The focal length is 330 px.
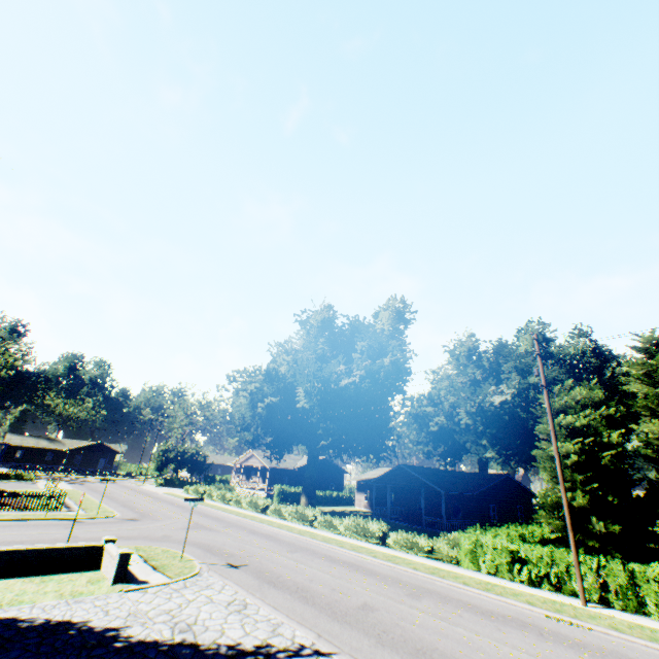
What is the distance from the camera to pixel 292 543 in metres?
20.7

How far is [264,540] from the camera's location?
20750 millimetres

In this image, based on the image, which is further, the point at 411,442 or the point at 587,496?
the point at 411,442

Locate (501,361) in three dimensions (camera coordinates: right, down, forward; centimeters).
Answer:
(2408, 453, 4600)

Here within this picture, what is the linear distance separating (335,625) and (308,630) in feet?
3.16

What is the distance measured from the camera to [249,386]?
3266 centimetres

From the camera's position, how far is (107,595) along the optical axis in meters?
10.5

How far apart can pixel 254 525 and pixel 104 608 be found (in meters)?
17.7

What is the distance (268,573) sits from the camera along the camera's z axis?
14.2 metres

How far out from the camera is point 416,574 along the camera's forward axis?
53.2 feet

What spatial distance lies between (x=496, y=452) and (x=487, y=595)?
3476cm

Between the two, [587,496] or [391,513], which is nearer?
[587,496]

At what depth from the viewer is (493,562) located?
16.7 m

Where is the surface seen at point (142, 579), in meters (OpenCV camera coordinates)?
(-6.77, 9.04, 11.93)

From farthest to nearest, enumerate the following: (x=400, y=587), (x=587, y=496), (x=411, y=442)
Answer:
(x=411, y=442) → (x=587, y=496) → (x=400, y=587)

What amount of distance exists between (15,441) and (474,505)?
8747 centimetres

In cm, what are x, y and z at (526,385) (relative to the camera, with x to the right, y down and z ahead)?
(2500, 712, 4178)

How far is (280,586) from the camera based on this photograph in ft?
41.5

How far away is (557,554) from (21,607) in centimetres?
2032

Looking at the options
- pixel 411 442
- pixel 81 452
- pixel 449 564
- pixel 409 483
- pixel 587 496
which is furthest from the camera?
pixel 81 452

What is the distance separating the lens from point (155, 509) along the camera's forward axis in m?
29.5

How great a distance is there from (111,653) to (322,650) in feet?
16.1

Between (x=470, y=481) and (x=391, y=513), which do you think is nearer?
(x=470, y=481)
